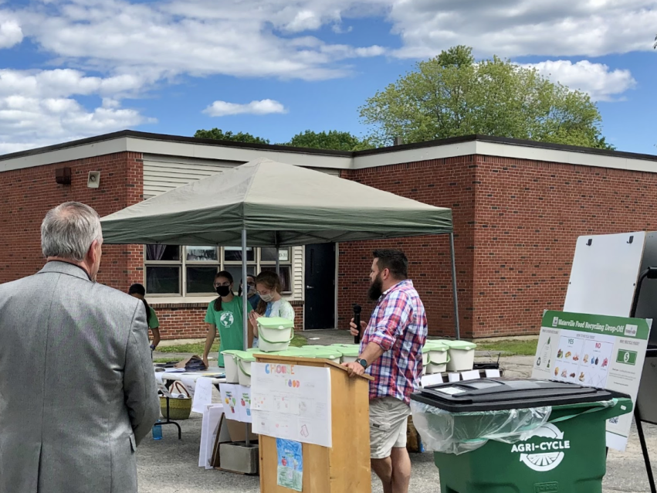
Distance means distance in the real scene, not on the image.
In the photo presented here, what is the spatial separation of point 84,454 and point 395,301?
283 cm

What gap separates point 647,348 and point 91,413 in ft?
10.9

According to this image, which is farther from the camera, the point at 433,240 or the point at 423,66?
the point at 423,66

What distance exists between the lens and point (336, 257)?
19437 millimetres

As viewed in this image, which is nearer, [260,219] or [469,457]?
[469,457]

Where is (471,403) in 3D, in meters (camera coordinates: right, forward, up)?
(0.68, 3.85, -0.75)

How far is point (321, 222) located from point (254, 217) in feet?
2.60

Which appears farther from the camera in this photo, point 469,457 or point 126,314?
point 469,457

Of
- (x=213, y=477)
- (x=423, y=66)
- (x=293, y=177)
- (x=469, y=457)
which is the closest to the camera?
(x=469, y=457)

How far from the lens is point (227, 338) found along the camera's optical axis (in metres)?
9.04

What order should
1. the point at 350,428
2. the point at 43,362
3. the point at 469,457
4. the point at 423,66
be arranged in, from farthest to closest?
the point at 423,66 > the point at 350,428 > the point at 469,457 > the point at 43,362

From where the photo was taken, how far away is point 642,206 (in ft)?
64.7

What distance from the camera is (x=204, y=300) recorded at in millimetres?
17215

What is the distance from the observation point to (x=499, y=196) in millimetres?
17102

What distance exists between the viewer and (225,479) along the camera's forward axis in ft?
22.9

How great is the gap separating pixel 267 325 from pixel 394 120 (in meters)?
54.3

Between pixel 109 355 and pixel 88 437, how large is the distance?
0.30 metres

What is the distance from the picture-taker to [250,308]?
9109 millimetres

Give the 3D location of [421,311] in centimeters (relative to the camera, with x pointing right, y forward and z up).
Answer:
(63, 551, -44)

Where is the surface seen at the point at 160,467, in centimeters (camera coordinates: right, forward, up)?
(-151, 738, -199)

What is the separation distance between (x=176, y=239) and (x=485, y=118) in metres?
51.8

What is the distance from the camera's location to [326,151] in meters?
18.8

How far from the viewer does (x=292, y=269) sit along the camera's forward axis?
1877 centimetres
